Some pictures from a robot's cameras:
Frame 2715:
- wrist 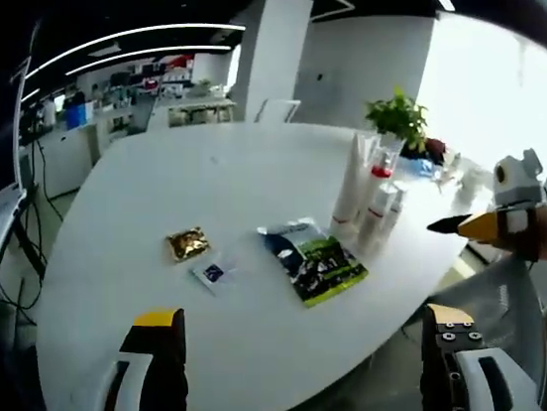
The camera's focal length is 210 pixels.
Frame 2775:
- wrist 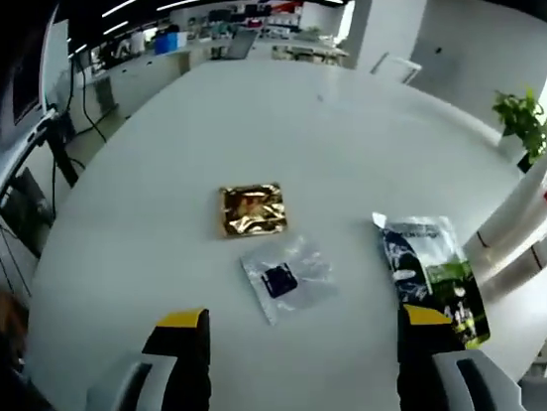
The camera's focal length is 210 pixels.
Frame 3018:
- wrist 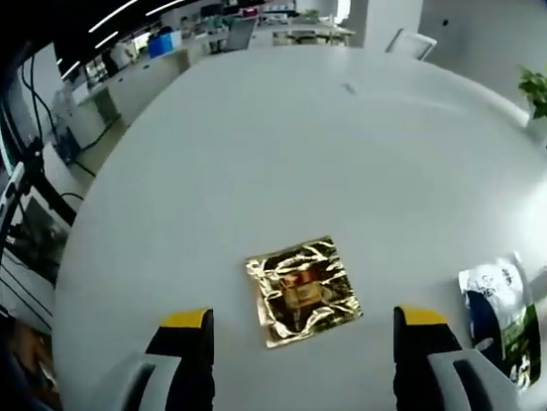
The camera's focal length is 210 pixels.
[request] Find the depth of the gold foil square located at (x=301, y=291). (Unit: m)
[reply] 0.127 m
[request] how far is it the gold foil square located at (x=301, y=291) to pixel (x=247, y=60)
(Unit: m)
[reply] 0.652 m
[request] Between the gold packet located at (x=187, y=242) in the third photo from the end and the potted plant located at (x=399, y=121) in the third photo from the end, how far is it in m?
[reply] 1.041 m
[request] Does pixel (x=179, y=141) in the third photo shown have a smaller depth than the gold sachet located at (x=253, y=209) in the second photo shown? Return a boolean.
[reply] false
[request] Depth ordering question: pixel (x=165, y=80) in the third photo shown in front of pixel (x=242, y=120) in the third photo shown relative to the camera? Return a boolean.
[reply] false
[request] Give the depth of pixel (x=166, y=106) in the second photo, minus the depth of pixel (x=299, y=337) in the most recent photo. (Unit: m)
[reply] 0.286 m
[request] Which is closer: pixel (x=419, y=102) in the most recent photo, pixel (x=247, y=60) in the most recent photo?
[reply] pixel (x=419, y=102) in the most recent photo
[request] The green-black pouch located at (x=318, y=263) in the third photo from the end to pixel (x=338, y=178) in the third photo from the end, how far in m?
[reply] 0.358 m
